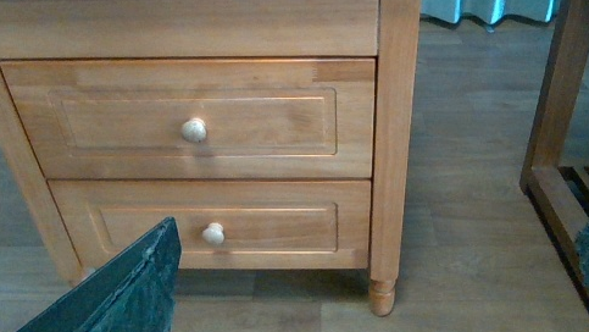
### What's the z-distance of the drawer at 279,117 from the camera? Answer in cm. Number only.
49.9

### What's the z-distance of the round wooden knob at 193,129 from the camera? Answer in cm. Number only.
48.7

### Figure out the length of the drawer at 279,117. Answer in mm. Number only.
365

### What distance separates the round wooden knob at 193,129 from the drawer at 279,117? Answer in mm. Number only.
87

